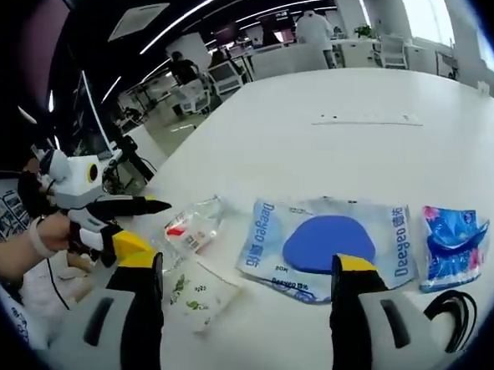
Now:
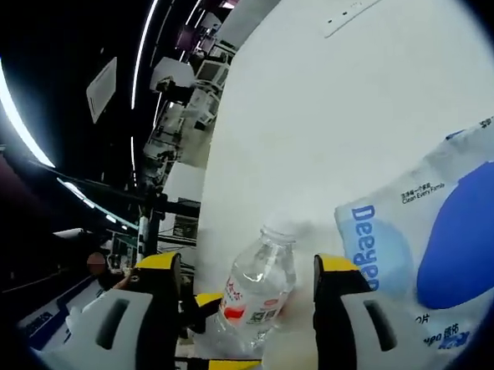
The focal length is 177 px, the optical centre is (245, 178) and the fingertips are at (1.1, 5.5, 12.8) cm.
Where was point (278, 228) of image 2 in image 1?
[225, 197]
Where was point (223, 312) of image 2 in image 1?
[166, 231]
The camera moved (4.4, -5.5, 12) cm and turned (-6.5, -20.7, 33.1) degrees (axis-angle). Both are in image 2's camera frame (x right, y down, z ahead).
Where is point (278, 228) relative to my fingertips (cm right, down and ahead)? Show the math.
Match in image 1: (225, 197)
Lens distortion: small
Without the rotation = (225, 197) rotated by (6.5, 20.7, -33.1) degrees = (295, 168)
Shift in y = 168 - 228 = -60 px
Pixels from centre = 168 - 178 = -10 px
Depth = (focal length * move down - pixels from centre * move ahead) / shift = (177 * (-5.5) - (-10) * 12) / (-60) = (-973.5 - (-120)) / (-60) = -853.5 / (-60) = 14.2 cm
Right of the camera ~ 2.8 cm
Down from the camera ~ 4.2 cm
Offset = (right, down, depth) - fingertips = (2.8, 4.2, 14.2) - (1.1, 5.5, 12.8) = (1.7, -1.3, 1.4) cm
Would the fingertips close on that exact spot? maybe
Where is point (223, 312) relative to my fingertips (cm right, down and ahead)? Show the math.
Match in image 1: (166, 231)
Lens distortion: too large to triangulate
Depth ~ 13.3 cm
Right of the camera ~ -2.1 cm
Down from the camera ~ 13.0 cm
Offset = (right, down, depth) - fingertips = (-2.1, 13.0, 13.3) - (1.1, 5.5, 12.8) = (-3.2, 7.5, 0.5) cm
Would the fingertips close on that exact spot? no
